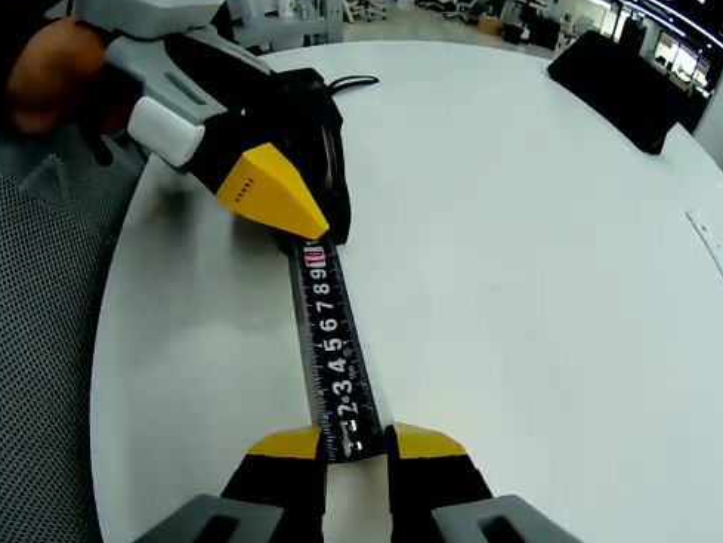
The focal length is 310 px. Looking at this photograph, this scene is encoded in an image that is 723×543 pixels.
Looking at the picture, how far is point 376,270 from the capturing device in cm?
16.9

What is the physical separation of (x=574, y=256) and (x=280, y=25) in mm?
978

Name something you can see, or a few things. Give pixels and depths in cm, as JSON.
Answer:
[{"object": "numbered blade", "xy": [331, 343], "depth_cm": 13.0}, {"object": "case", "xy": [314, 122], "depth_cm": 12.8}]

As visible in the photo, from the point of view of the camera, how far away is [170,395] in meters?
0.127

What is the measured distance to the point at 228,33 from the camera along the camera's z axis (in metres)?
0.660

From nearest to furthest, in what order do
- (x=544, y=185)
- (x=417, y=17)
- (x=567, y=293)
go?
(x=567, y=293) → (x=544, y=185) → (x=417, y=17)

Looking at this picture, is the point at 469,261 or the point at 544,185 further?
the point at 544,185

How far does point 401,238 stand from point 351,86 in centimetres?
21.6

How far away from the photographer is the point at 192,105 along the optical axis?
3.90 inches

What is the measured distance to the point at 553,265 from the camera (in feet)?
0.566

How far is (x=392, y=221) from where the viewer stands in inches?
7.45

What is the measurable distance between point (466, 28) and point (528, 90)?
4292 mm

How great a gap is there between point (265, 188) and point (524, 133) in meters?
0.266

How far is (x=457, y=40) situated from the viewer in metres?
2.693

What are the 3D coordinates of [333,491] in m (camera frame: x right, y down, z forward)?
(-0.011, 0.092, 0.107)

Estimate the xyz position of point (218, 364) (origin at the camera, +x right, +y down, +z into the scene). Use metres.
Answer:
(-0.070, 0.046, 0.138)

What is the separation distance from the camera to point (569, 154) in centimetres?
24.8

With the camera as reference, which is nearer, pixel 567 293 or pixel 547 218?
pixel 567 293
